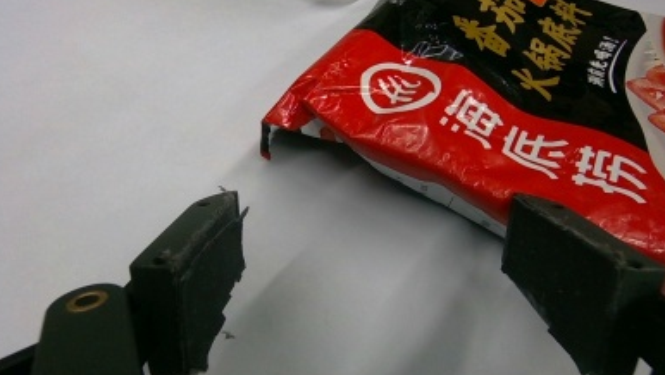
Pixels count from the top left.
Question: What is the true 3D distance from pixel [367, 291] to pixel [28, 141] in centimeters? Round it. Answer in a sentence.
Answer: The distance of pixel [367, 291] from pixel [28, 141] is about 15 cm.

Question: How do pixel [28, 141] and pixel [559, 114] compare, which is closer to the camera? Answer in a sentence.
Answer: Of pixel [28, 141] and pixel [559, 114], the one in front from the camera's view is pixel [559, 114].

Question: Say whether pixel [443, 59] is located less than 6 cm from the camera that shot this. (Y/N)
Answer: N

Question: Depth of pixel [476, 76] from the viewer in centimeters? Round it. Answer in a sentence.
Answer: The picture puts pixel [476, 76] at a depth of 13 cm.

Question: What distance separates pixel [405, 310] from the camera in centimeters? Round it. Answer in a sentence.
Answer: In camera coordinates, pixel [405, 310] has a depth of 11 cm.

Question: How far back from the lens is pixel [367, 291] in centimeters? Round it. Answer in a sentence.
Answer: The depth of pixel [367, 291] is 12 cm.

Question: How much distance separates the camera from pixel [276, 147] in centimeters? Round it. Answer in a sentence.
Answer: The z-distance from the camera to pixel [276, 147] is 15 cm.

